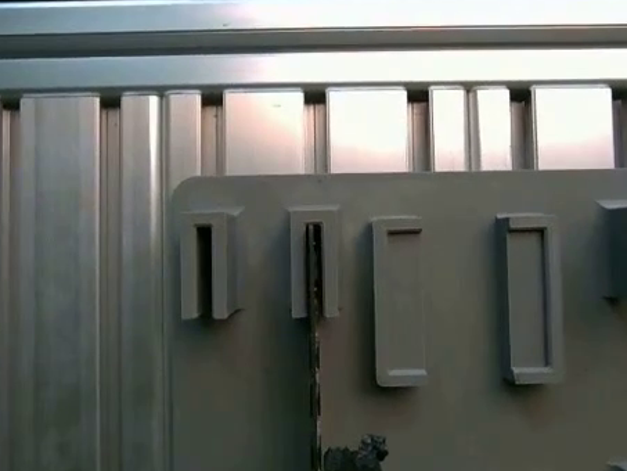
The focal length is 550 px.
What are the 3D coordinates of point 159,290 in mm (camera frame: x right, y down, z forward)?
(-58, 20, 204)

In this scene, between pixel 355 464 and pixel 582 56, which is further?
pixel 582 56

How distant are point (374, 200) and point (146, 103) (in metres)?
0.093

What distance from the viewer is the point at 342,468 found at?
15.6 cm

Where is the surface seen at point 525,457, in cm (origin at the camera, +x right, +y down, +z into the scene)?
(7.8, 8.2, 20.5)

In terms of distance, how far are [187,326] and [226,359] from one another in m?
0.019

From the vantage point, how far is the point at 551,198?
8.04 inches

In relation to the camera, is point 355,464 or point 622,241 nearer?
point 355,464

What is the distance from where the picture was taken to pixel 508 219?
0.633 feet

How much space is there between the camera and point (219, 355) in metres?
0.201

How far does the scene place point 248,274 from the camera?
0.658ft

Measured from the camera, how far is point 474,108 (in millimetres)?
210

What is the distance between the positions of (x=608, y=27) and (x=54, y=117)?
0.215 metres

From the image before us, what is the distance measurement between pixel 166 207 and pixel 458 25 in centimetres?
13.0

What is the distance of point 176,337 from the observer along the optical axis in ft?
0.659

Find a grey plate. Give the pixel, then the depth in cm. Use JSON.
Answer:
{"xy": [438, 434], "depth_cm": 20.4}

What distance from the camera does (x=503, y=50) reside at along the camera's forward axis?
210 millimetres
